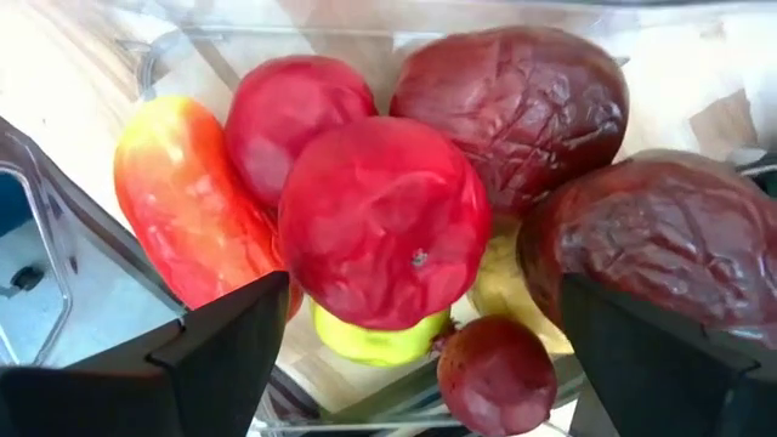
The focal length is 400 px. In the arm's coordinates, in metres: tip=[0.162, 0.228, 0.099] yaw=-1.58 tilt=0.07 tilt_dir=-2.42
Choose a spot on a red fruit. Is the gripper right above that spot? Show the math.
Red fruit: at (383, 219)
Going straight down, the gripper lands at: (427, 286)
Error right in the image ≈ -0.012 m
Error up in the image ≈ 0.023 m
Image right, in the arm's axes = (cos(yaw), sin(yaw)) = (cos(-1.58), sin(-1.58)) = (-0.009, -1.000)
Image up, in the arm's axes = (-sin(yaw), cos(yaw)) = (1.000, -0.009)
Move = error right * image right + error up * image up = -0.012 * (-0.009, -1.000) + 0.023 * (1.000, -0.009) = (0.023, 0.012) m
New position = tip + move = (0.162, 0.228) + (0.023, 0.012) = (0.185, 0.240) m
Distance to move = sqrt(0.023^2 + 0.012^2) = 0.026 m
Lined up (within 0.02 m)? 0.026 >= 0.02, so no
